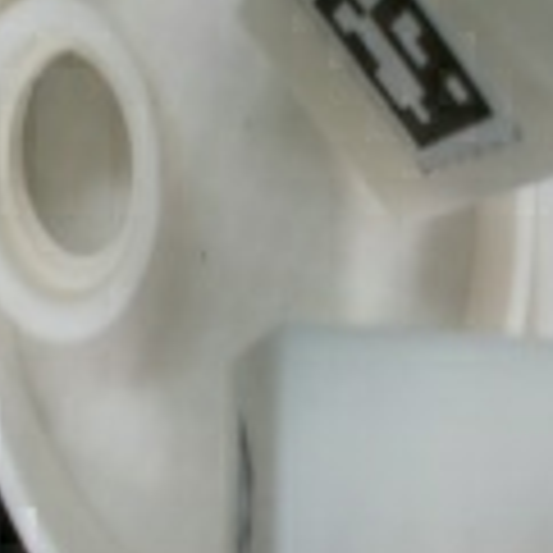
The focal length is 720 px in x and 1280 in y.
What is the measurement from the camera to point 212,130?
0.472ft

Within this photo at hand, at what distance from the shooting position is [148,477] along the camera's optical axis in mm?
148

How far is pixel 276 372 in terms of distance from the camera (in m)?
0.07

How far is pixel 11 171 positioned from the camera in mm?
135

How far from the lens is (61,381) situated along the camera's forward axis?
0.478 ft

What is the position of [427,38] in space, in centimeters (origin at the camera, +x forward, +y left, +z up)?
(8.7, -1.8, 1.6)

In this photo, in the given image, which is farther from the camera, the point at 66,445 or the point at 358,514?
the point at 66,445

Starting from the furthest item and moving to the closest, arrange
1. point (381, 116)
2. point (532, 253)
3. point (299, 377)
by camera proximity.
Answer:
point (532, 253) > point (381, 116) > point (299, 377)

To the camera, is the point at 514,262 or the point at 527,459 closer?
the point at 527,459

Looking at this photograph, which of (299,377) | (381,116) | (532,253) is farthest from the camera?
(532,253)

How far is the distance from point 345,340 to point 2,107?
0.281 feet

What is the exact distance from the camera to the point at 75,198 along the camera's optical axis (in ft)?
0.47

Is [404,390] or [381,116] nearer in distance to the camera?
[404,390]

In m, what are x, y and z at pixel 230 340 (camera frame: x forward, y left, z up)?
(0.148, 0.009, -0.007)

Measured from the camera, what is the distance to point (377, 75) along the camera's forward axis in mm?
101

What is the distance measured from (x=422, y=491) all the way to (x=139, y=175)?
70mm

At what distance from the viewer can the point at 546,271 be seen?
0.13m

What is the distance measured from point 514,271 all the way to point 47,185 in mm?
90

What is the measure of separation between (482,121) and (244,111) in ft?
0.21

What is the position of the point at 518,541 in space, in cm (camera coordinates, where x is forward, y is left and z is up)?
(6.8, -2.3, -1.4)

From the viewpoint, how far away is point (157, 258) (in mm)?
146
